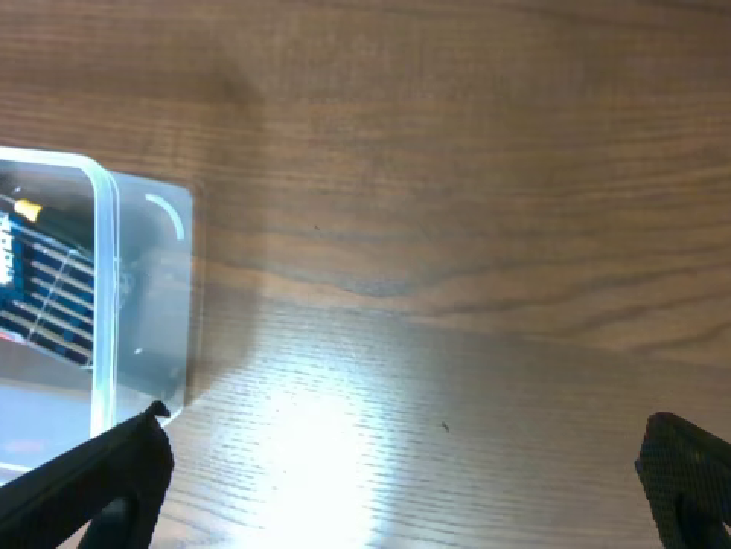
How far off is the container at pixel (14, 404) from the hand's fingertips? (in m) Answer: 0.415
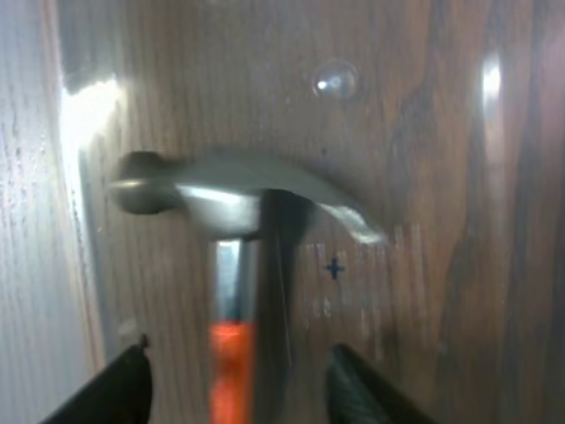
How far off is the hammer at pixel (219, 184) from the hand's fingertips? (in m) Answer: 0.048
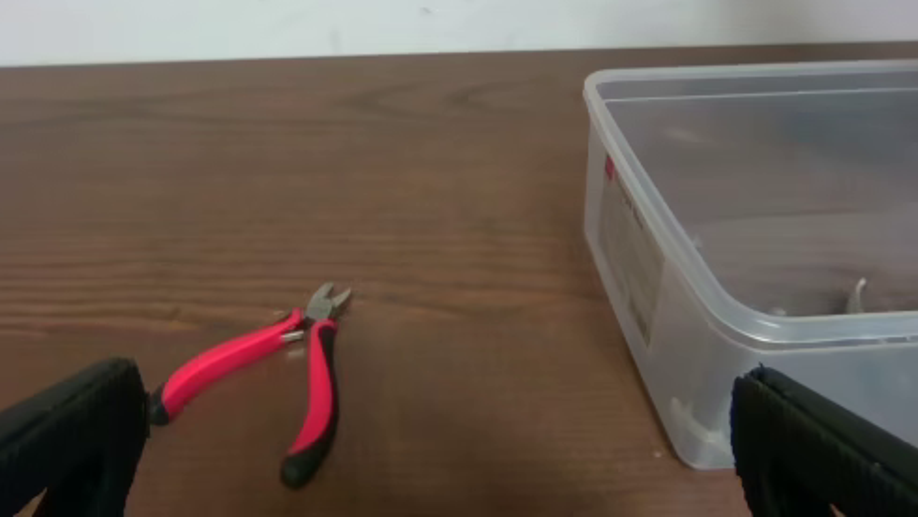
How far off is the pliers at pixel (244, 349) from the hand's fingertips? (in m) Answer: 0.222
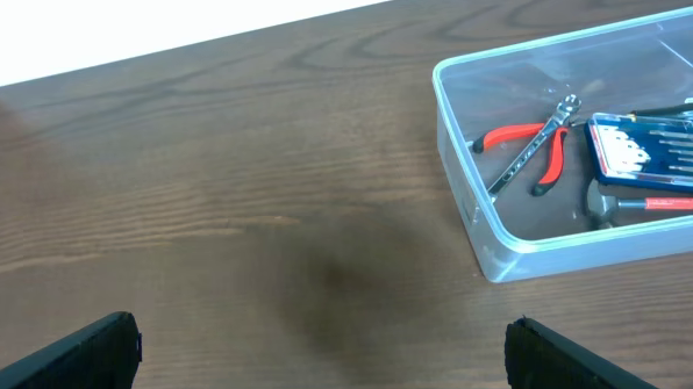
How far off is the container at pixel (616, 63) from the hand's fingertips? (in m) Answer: 0.412
